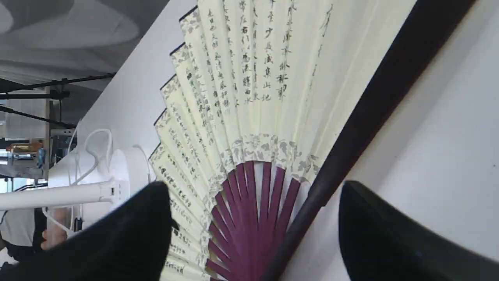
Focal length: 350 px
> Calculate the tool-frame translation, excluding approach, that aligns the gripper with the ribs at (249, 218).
Left by 0.2 centimeters and down by 10.1 centimeters.
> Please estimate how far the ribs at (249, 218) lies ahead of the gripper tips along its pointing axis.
Roughly 14.0 centimeters.
